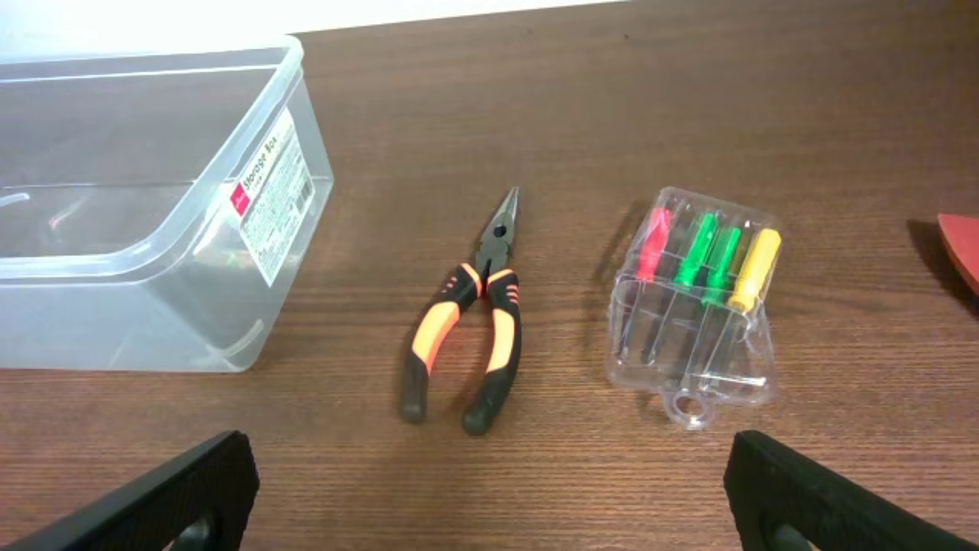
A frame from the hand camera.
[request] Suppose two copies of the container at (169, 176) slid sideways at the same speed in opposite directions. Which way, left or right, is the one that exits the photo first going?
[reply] left
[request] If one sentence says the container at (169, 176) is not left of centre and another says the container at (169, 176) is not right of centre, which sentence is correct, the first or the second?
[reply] the second
